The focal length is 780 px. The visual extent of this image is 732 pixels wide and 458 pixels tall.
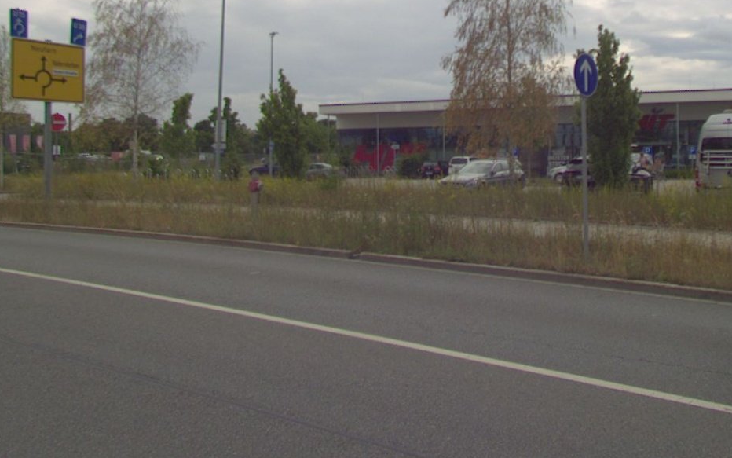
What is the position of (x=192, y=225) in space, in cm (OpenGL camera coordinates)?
(-310, 7, -1441)

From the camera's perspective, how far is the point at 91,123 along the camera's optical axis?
28.3 meters

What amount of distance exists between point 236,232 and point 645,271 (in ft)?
23.0

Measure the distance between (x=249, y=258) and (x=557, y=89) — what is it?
898cm

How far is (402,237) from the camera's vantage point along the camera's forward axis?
44.9 feet

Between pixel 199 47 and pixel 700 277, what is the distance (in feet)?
75.8

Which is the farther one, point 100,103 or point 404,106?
point 404,106

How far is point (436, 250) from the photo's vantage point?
10982 mm

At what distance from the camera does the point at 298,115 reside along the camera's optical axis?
30.8 m

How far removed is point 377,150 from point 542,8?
188 ft

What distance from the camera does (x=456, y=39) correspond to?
19.2m

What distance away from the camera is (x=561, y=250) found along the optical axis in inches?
457

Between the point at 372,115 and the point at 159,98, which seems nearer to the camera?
the point at 159,98

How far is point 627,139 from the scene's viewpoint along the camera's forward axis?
75.3 ft

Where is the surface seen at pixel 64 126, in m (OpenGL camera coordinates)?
(-10.40, 3.49, -27.49)

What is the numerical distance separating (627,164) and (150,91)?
16.9 meters

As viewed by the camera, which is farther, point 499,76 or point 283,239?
point 499,76

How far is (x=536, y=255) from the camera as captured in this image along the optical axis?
10.3 m

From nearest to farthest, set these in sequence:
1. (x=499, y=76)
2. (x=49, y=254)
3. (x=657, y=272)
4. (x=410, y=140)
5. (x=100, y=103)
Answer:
1. (x=657, y=272)
2. (x=49, y=254)
3. (x=499, y=76)
4. (x=100, y=103)
5. (x=410, y=140)

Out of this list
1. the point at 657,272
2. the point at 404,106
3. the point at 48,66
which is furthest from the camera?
the point at 404,106

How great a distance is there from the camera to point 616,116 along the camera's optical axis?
2285 cm

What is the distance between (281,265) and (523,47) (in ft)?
30.4

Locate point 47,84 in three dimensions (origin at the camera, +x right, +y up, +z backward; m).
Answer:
(-7.57, 3.37, -18.89)
